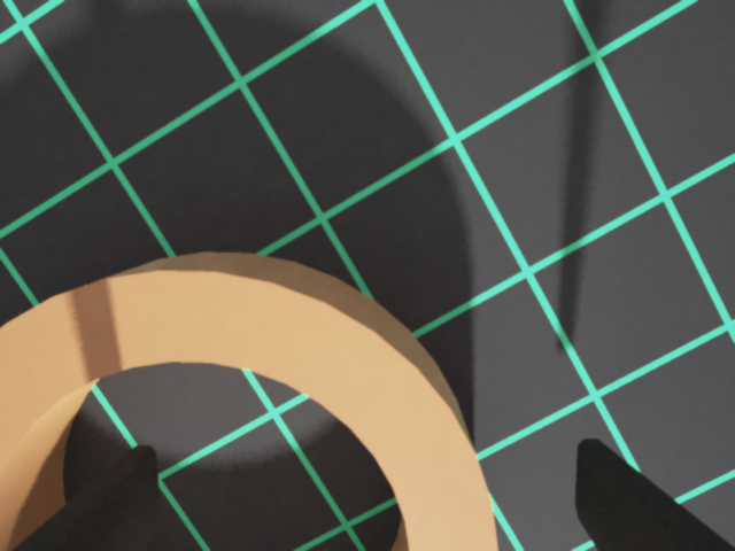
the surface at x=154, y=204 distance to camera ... 11.3 cm
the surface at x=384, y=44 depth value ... 10.7 cm
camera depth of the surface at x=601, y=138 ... 10.9 cm
